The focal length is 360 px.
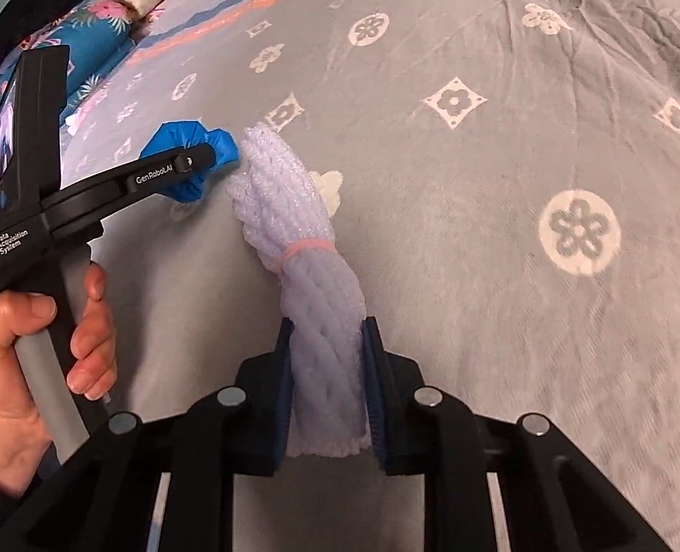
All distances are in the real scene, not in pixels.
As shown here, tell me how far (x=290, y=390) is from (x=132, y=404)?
6.65 inches

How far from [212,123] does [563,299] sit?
347 millimetres

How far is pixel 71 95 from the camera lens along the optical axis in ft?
3.106

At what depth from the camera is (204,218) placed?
26.4 cm

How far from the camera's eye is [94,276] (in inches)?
6.06

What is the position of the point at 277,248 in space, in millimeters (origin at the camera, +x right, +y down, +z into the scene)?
(-26, -11, 147)

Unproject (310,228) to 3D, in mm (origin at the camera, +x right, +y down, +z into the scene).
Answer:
(-12, -19, 146)

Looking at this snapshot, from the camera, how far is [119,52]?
104.4 centimetres

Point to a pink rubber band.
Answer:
[306, 245]

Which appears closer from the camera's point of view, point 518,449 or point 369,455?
point 518,449

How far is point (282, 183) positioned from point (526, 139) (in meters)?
0.139

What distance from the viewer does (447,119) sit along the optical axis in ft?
0.674

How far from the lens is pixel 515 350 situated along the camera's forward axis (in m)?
0.136

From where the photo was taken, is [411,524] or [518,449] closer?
[518,449]

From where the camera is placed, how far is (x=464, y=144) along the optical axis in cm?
19.3

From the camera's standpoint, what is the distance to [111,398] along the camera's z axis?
0.215m

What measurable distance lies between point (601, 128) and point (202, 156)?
24.4 cm

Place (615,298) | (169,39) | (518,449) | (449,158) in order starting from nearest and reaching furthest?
(518,449), (615,298), (449,158), (169,39)
